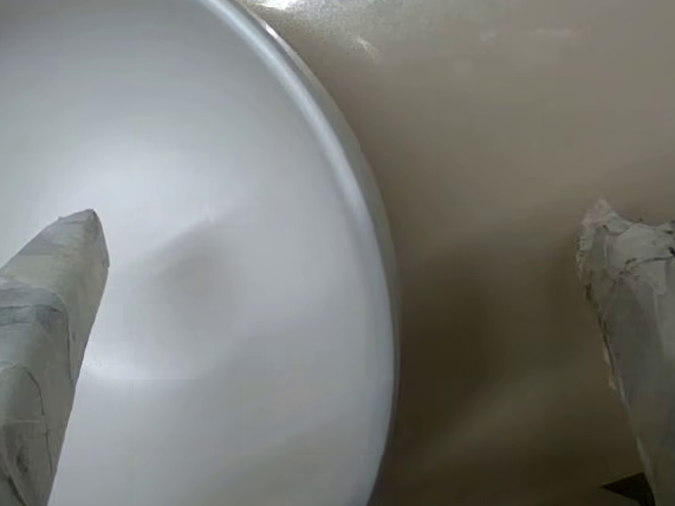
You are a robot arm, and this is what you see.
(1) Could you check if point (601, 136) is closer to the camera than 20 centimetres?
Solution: yes
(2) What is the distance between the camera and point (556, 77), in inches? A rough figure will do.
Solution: around 5 inches
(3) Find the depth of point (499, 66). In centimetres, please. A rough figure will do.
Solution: around 14 centimetres
